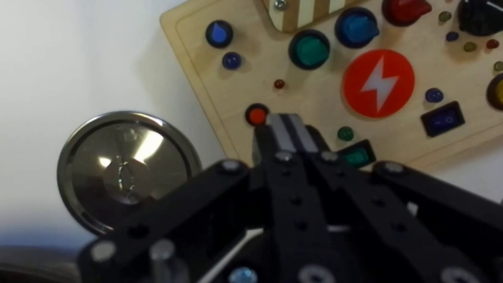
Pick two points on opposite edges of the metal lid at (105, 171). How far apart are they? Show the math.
True size ≈ 9.6 cm
Edge pixels: (63, 199), (173, 127)
Apparent size = sqrt((173 - 63)^2 + (199 - 127)^2) = 131 px
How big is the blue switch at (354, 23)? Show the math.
True size ≈ 2.1 cm
Edge pixels: (350, 8), (362, 46)
Apparent size = sqrt((362 - 350)^2 + (46 - 8)^2) = 40 px
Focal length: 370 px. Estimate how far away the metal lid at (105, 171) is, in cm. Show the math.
Distance = focal length * true size / apparent size = 370 * 9.6 / 131 = 27.1 cm
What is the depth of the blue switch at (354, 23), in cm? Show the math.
Distance = focal length * true size / apparent size = 370 * 2.1 / 40 = 19.4 cm
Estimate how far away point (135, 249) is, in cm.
8.7
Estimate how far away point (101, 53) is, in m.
0.24
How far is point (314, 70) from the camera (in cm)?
20.5
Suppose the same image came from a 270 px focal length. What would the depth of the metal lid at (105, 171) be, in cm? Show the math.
Distance = focal length * true size / apparent size = 270 * 9.6 / 131 = 19.8 cm
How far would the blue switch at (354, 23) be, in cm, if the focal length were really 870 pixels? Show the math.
Distance = focal length * true size / apparent size = 870 * 2.1 / 40 = 45.7 cm
